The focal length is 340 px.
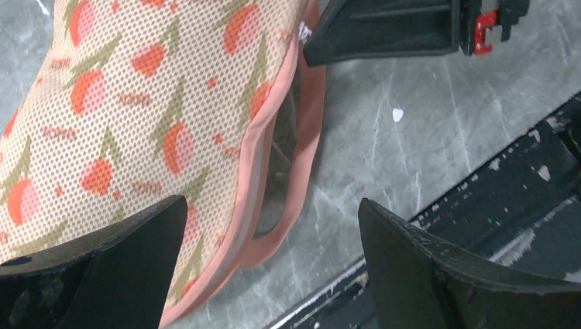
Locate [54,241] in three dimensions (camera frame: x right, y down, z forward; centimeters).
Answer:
(-14.8, 4.8, 20.5)

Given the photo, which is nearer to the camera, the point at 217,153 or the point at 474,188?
the point at 217,153

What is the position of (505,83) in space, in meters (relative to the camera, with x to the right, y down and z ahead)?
(0.174, -0.066, 0.270)

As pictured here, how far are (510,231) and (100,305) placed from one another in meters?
0.292

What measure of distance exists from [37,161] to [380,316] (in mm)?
212

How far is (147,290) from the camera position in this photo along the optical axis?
10.9cm

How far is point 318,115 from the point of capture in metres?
0.258

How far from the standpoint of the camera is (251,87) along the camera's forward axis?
18.5 centimetres

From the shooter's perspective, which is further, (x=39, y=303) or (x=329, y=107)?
(x=329, y=107)

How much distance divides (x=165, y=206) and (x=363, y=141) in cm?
17.5

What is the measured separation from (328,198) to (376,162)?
0.047 metres

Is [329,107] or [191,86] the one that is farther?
[329,107]

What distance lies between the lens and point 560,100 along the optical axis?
27.3 cm

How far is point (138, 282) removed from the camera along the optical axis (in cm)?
10.2

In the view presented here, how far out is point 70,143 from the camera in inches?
7.81

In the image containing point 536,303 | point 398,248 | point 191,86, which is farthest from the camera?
point 191,86

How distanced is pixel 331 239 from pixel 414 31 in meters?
0.158

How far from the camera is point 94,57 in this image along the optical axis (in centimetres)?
19.7

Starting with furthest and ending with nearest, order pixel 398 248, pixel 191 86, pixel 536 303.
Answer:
1. pixel 191 86
2. pixel 398 248
3. pixel 536 303

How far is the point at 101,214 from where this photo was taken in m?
0.204

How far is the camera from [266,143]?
0.664 feet

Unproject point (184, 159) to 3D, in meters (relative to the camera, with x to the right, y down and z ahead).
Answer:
(-0.064, -0.003, 0.200)

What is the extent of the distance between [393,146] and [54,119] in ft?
0.768
